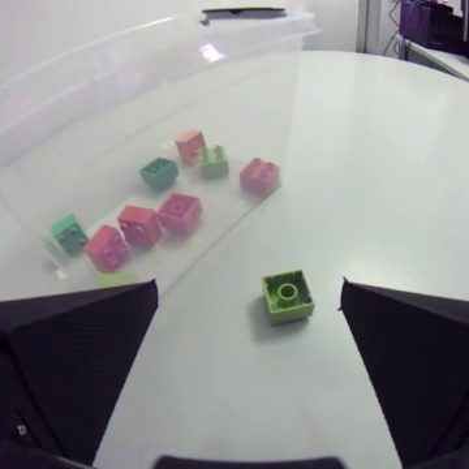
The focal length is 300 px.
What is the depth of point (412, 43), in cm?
101.6
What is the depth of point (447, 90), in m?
0.572
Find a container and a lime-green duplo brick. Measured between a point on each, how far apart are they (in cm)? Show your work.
Container: pixel (76, 138), depth ≈ 10.6 cm
Lime-green duplo brick: pixel (288, 295), depth ≈ 21.1 cm
Difference across the image ≈ 13.7 cm
Depth difference = 21.1 - 10.6 = 10.5 cm
Straight-line distance = sqrt(difference across the image^2 + depth difference^2) = sqrt(13.7^2 + 10.5^2) = 17.3 cm
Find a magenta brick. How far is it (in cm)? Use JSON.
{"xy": [180, 210], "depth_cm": 20.4}
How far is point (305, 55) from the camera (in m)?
0.759
